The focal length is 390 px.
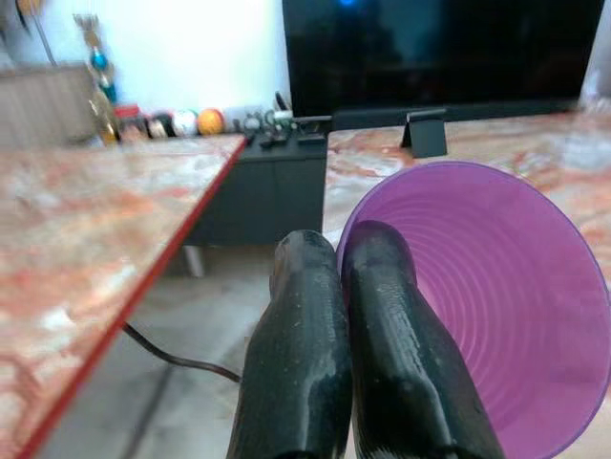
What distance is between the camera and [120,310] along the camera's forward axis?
0.403m

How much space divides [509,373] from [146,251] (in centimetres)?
47.2

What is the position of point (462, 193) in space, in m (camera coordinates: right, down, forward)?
(0.047, -0.011, 0.119)

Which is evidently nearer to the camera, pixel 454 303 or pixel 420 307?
pixel 420 307

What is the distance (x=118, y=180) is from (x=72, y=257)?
299 millimetres

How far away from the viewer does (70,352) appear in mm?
353

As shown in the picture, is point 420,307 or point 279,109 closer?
point 420,307

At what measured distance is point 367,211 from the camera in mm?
113

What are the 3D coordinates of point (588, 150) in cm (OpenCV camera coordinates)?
(48.5, -13.8, 67.0)

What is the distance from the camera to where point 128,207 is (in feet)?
2.080

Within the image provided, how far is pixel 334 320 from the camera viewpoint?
65 millimetres

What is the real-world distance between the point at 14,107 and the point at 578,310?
5.111 feet

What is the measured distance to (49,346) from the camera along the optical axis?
1.183 feet

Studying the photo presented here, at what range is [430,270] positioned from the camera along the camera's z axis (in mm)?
145

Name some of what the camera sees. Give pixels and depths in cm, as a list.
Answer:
- purple cup (487, 316): 13.0 cm

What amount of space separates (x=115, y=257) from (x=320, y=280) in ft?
1.598

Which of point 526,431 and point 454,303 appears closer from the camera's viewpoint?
point 526,431

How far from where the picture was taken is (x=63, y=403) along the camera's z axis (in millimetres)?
313
